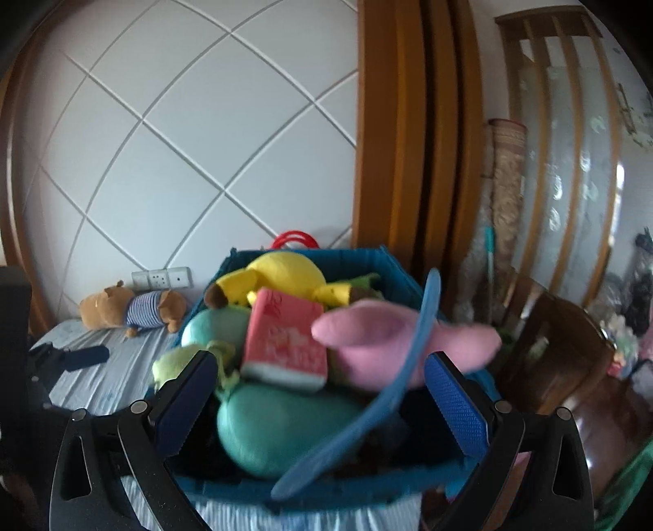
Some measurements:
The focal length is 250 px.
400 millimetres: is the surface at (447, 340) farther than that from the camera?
no
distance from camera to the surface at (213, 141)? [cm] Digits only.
66.6
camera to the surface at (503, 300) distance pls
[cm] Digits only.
107.7
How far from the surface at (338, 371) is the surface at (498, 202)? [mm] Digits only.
1022
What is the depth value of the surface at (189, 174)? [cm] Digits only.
69.2
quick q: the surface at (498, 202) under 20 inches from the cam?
no
